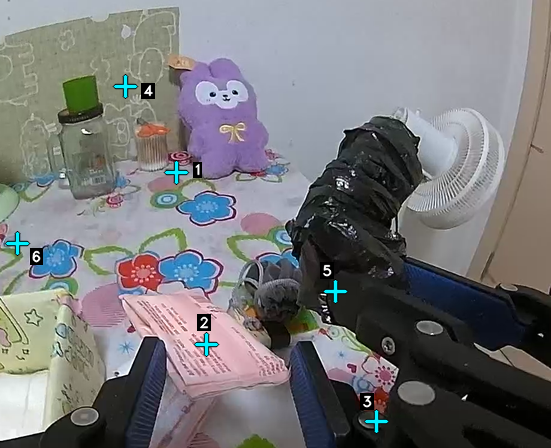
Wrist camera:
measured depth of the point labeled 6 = 41.7 centimeters
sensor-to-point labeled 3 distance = 7.0 centimeters
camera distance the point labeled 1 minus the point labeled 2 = 48.7 centimeters
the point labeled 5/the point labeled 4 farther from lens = the point labeled 4
